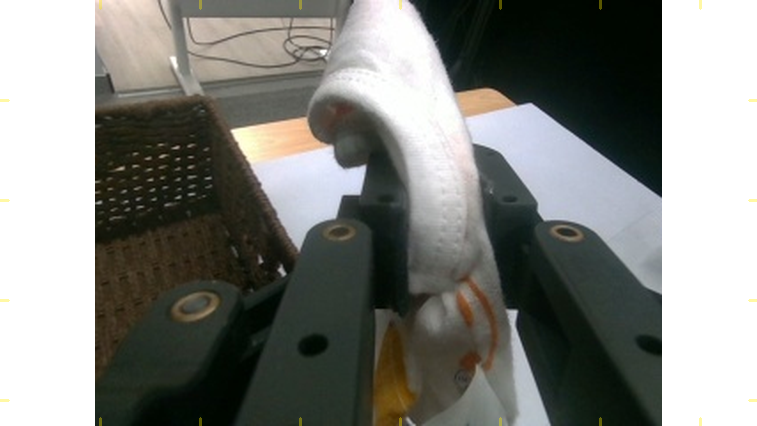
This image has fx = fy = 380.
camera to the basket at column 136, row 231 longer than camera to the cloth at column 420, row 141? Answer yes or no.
Yes.
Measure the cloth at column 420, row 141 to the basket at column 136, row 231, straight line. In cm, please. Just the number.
34.5
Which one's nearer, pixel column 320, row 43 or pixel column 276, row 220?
pixel column 276, row 220
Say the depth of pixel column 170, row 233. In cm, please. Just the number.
35.8
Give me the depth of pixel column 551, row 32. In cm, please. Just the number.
122.9
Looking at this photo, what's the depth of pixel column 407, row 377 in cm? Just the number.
9.9
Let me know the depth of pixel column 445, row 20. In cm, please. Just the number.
163.8
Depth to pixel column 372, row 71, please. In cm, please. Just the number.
9.9
